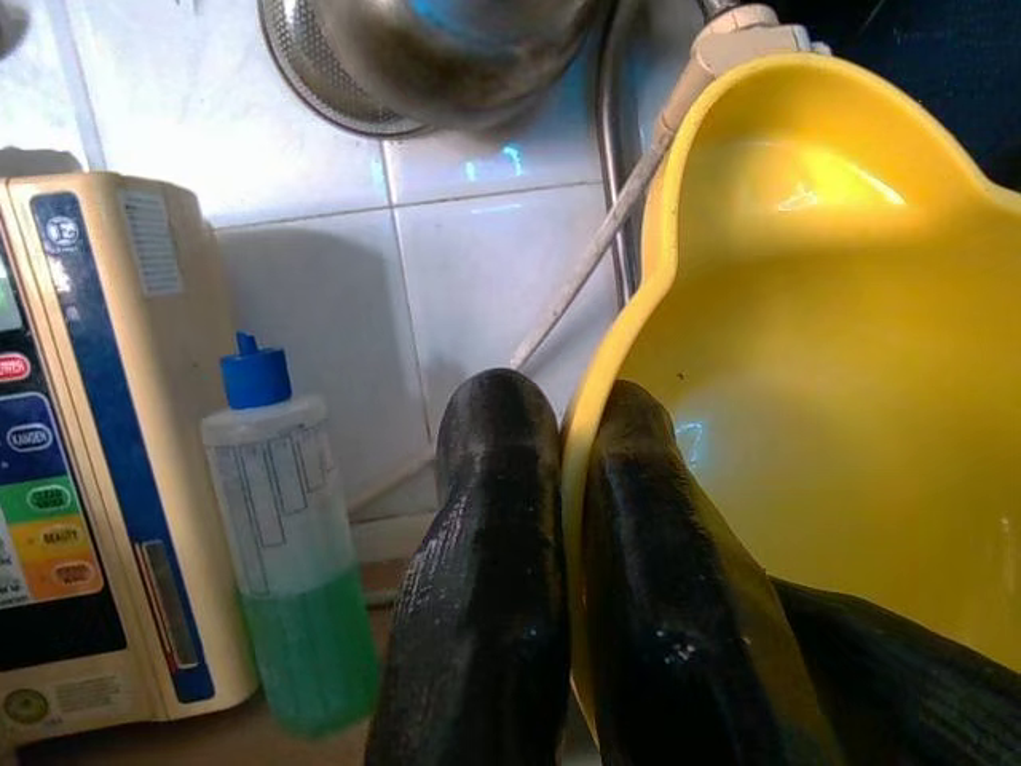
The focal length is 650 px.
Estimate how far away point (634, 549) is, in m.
0.06
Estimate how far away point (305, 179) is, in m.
0.47
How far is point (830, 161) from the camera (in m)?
0.12
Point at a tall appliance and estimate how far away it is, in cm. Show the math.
Position in the image: (78, 463)
Edges: (129, 176), (129, 722)
Size in pixels = 722 − 176 = 546 px
Real size ≈ 26.5 cm
Distance from the camera = focal length × real size / size in pixels = 650 × 26.5 / 546 = 31.5 cm
